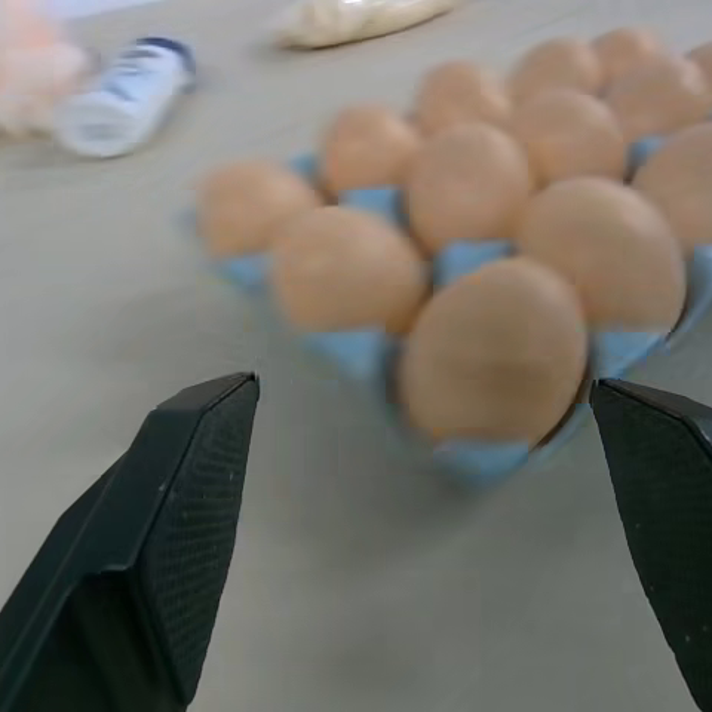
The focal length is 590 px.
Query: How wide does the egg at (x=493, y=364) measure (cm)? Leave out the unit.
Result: 3.7
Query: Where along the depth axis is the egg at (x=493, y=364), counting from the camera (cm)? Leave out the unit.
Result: 11.2
